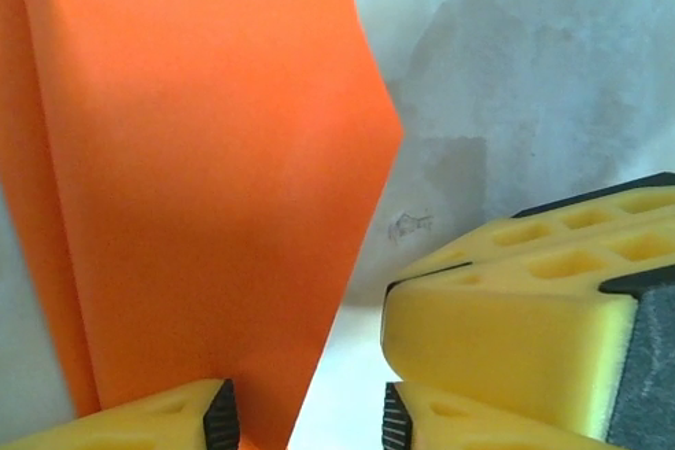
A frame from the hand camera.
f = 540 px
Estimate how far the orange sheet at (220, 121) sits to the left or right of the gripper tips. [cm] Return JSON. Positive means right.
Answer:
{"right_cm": -1.4}
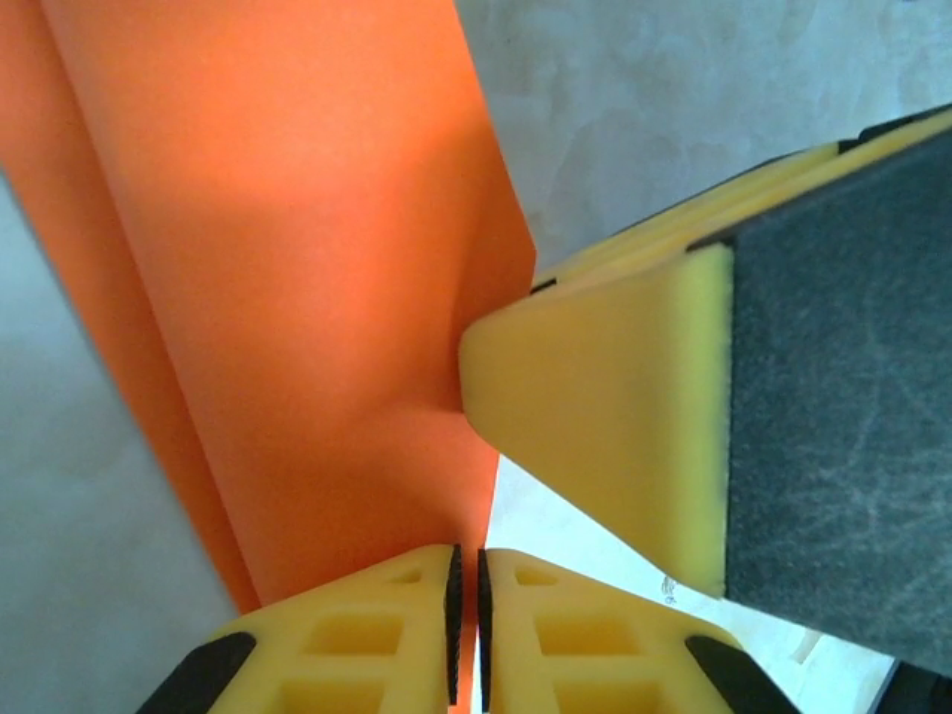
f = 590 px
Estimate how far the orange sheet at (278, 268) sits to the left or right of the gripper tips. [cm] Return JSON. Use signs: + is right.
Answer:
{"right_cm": -2.5}
